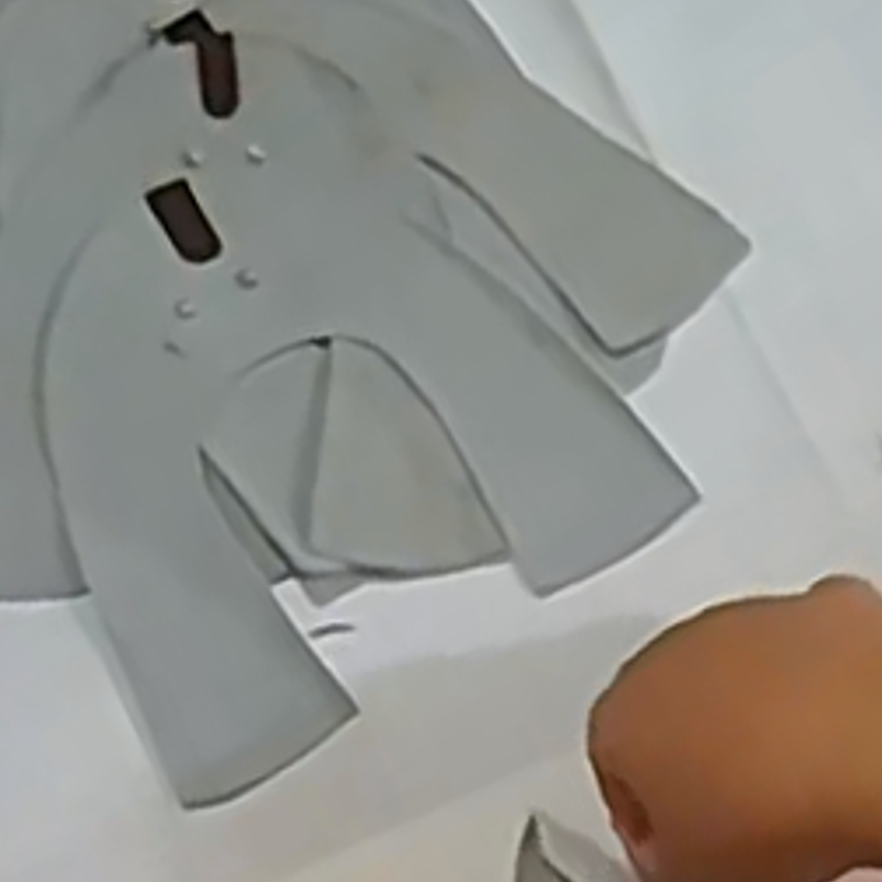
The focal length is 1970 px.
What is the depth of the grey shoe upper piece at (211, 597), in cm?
54.0
